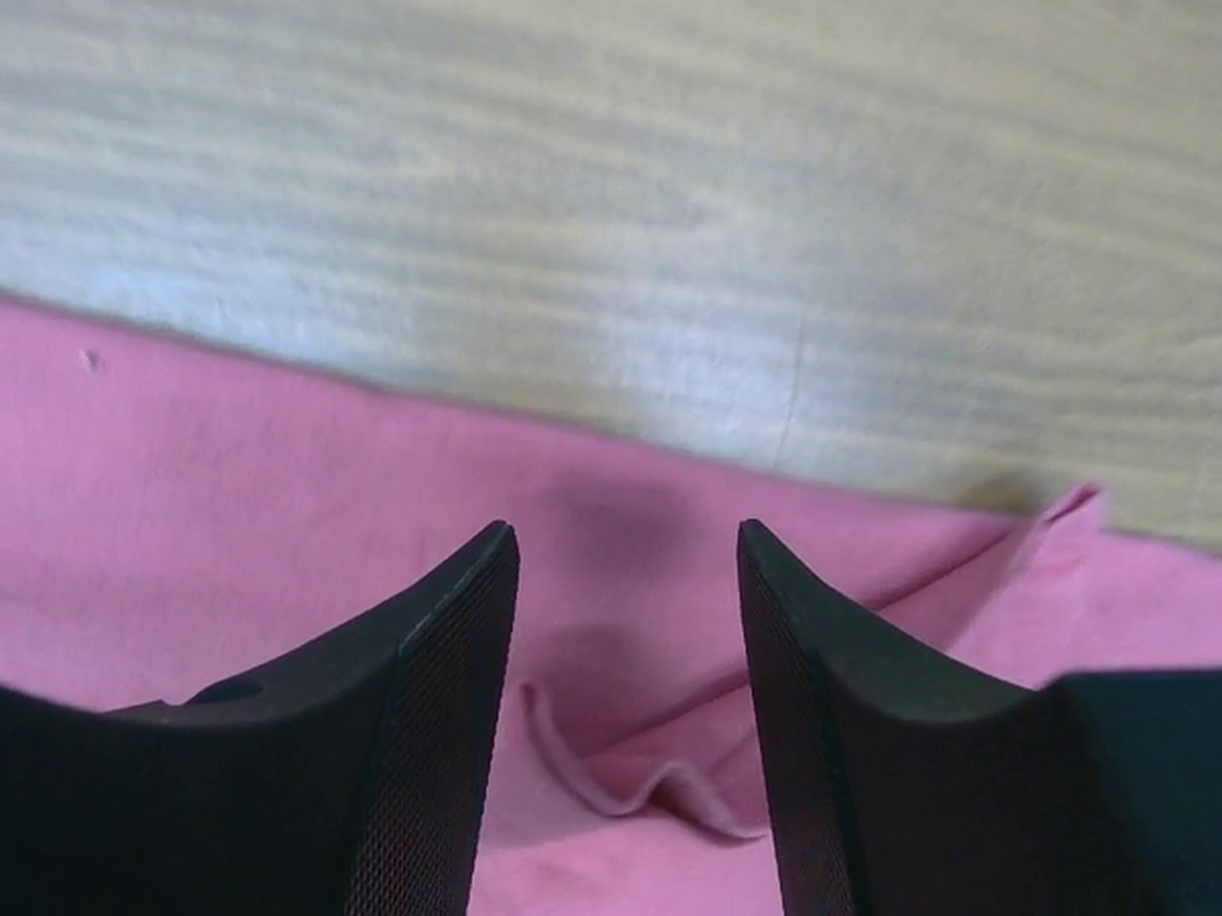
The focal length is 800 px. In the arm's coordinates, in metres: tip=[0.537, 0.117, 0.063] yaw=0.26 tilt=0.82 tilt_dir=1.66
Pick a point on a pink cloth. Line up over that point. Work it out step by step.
Pink cloth: pixel (209, 505)
Spot straight below the gripper: (604, 511)
Gap right in the image: about -0.083 m
Gap up in the image: about 0.004 m
Image right, in the arm's axes = (cos(yaw), sin(yaw)) = (cos(0.26), sin(0.26)) = (0.966, 0.257)
Image up, in the arm's axes = (-sin(yaw), cos(yaw)) = (-0.257, 0.966)
Move = gap right * image right + gap up * image up = -0.083 * (0.966, 0.257) + 0.004 * (-0.257, 0.966) = (-0.081, -0.017) m
Target = tip + move = (0.537, 0.117) + (-0.081, -0.017) = (0.456, 0.100) m
Distance to move = sqrt((-0.081)^2 + (-0.017)^2) = 0.083 m
Lined up already (within 0.02 m)? 0.083 >= 0.02, so no
